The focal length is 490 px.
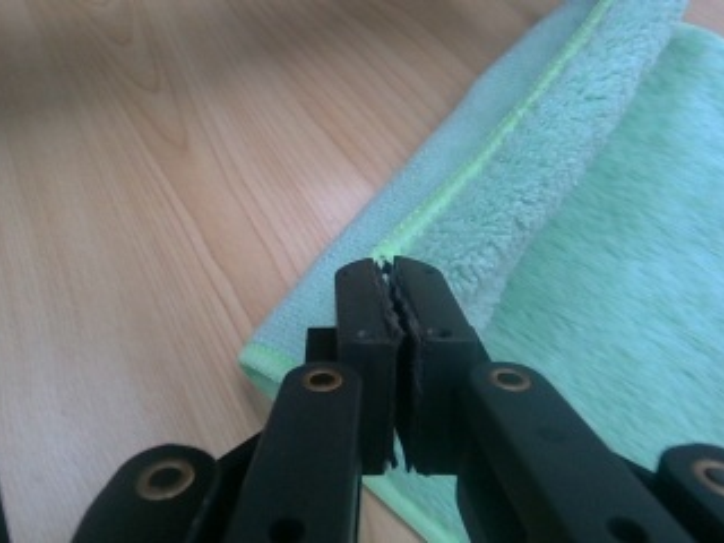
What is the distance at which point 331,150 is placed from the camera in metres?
0.203

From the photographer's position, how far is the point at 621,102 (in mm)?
194

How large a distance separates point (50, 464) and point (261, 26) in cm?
20.9

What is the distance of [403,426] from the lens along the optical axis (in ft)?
0.265

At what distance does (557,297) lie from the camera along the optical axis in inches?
6.81

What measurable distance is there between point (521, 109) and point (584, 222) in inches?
1.93

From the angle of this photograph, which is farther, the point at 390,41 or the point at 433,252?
the point at 390,41

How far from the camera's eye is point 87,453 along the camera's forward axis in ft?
0.487

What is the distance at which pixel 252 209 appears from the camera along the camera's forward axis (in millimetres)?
190

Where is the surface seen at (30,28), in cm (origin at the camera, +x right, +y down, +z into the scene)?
(-17.0, -12.5, 24.2)

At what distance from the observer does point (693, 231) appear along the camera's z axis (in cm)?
18.5

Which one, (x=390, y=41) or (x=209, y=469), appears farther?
(x=390, y=41)

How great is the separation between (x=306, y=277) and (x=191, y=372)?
0.050 metres

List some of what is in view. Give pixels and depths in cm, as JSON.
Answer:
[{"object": "cloth", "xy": [657, 227], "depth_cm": 18.6}]

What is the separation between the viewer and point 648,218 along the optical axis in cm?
18.8

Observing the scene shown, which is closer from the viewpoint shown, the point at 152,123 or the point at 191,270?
the point at 191,270

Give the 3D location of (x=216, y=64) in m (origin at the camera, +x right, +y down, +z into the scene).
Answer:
(-0.069, -0.098, 0.228)
